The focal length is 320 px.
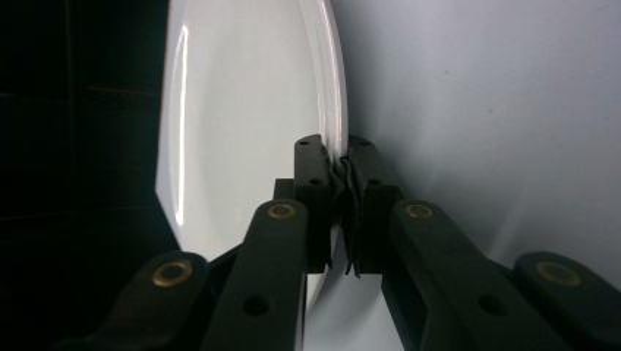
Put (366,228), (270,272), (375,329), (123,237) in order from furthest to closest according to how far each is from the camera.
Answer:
(123,237) → (375,329) → (366,228) → (270,272)

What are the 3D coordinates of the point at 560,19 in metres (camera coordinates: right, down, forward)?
(0.052, -0.033, 0.066)

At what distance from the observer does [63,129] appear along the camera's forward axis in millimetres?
1207

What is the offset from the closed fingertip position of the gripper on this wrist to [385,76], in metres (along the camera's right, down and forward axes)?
(0.020, -0.027, -0.005)

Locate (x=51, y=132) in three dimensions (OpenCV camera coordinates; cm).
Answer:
(-97.5, -16.4, 118.7)

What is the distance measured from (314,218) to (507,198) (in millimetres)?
48

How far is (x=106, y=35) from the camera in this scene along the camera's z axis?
1226 millimetres

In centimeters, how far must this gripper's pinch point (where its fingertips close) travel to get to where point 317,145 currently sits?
0.8

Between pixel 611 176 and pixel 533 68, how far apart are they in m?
0.027

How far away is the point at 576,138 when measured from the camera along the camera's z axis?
0.065 meters

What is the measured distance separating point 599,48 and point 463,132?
30 mm

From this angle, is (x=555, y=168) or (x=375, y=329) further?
(x=375, y=329)

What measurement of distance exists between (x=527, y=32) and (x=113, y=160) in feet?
4.841

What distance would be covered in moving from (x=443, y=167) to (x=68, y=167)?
1479 mm

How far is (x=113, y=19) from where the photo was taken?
3.995 ft

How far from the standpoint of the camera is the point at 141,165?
52.01 inches

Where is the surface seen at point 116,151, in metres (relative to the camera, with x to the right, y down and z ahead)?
(-0.791, -0.100, 1.287)

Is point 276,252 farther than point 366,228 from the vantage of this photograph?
No

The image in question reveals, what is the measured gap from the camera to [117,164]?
128.3cm

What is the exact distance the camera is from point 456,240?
66mm

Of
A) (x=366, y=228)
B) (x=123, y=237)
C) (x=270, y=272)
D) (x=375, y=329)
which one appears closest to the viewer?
(x=270, y=272)

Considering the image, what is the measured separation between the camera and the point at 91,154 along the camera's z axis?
49.04 inches

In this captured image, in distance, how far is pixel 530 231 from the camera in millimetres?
72

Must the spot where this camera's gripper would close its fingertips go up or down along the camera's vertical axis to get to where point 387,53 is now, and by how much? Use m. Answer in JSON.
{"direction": "up", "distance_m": 0.035}

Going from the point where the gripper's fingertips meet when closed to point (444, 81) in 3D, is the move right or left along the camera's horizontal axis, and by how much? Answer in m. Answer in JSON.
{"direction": "right", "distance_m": 0.032}

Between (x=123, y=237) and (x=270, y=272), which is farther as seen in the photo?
(x=123, y=237)
